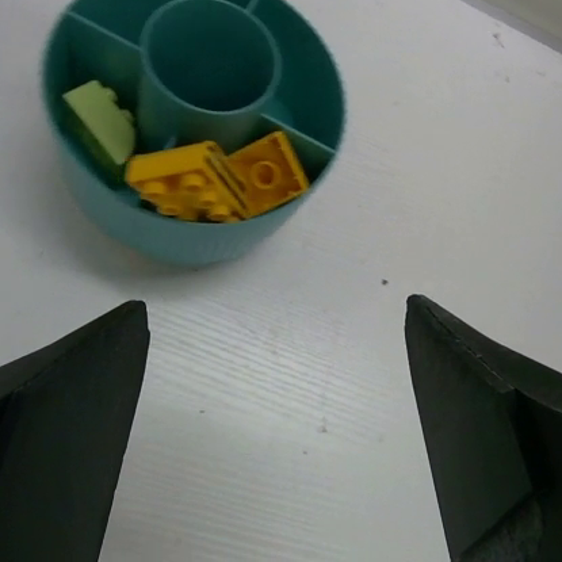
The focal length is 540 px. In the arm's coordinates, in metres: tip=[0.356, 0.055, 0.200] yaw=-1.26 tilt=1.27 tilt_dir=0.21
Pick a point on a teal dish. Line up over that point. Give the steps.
Teal dish: at (178, 237)
Going straight down, the gripper lands at: (193, 385)
Error right in the image: about -0.021 m
Error up in the image: about 0.059 m
Image right, in the arm's axes = (cos(yaw), sin(yaw)) = (cos(-1.26), sin(-1.26)) = (0.306, -0.952)
Image up, in the arm's axes = (-sin(yaw), cos(yaw)) = (0.952, 0.306)
Move = error right * image right + error up * image up = -0.021 * (0.306, -0.952) + 0.059 * (0.952, 0.306) = (0.050, 0.038) m
Goal = tip + move = (0.356, 0.055) + (0.050, 0.038) = (0.406, 0.093) m
Length of the move = sqrt(0.050^2 + 0.038^2) = 0.063 m
Lined up before moving (within 0.02 m)? 0.063 >= 0.02, so no
